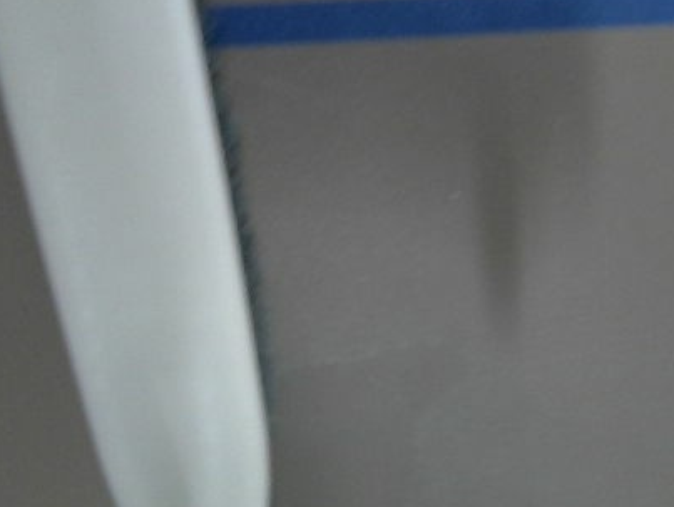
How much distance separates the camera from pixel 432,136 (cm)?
19.6 cm.
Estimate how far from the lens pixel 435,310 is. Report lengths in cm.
21.0 cm.
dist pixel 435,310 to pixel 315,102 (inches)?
2.5 in.
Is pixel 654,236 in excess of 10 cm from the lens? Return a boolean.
True
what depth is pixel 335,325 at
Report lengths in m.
0.209 m.
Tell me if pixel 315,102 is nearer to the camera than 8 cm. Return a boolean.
False
